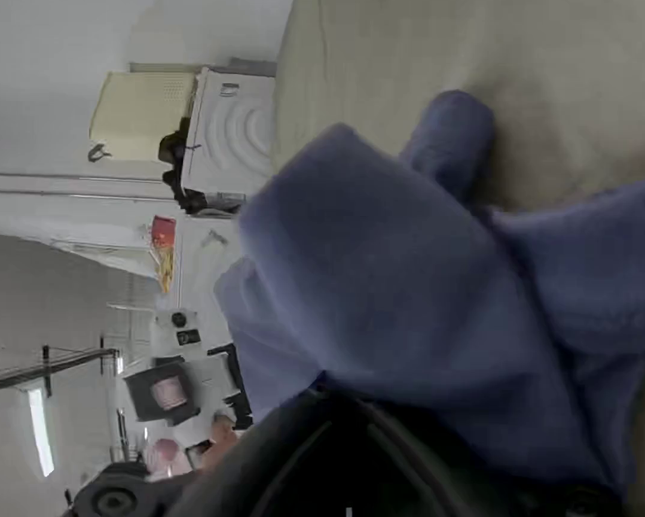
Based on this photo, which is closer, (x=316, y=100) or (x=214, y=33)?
(x=316, y=100)

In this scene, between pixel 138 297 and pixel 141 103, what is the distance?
108.28 inches

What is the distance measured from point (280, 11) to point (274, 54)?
0.872 feet

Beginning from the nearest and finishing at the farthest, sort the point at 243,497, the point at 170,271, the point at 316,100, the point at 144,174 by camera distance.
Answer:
1. the point at 243,497
2. the point at 316,100
3. the point at 170,271
4. the point at 144,174

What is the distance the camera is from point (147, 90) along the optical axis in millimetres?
1283

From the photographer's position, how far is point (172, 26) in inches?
43.62

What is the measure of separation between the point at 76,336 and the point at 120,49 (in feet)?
10.697

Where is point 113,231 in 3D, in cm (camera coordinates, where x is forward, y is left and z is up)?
(201.8, 140.3, 14.0)

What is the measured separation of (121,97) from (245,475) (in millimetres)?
1671

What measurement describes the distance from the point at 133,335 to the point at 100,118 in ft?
9.333

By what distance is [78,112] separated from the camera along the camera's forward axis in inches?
65.12

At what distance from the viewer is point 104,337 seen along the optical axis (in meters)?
3.286

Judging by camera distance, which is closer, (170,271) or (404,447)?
(404,447)

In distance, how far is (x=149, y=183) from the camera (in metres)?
1.989

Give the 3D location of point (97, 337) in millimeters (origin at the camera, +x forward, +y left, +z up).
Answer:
(3257, 2522, -937)

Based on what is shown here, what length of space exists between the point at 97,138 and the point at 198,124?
50.2cm

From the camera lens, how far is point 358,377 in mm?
84

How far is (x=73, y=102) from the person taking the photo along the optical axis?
154.0cm

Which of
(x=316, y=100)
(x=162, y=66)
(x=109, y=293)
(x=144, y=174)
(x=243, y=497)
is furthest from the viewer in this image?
(x=109, y=293)

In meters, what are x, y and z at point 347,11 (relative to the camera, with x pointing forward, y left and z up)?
(0.228, -0.017, 0.201)

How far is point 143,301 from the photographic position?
346.4 centimetres

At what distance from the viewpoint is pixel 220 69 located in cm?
136.0

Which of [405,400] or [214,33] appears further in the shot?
[214,33]
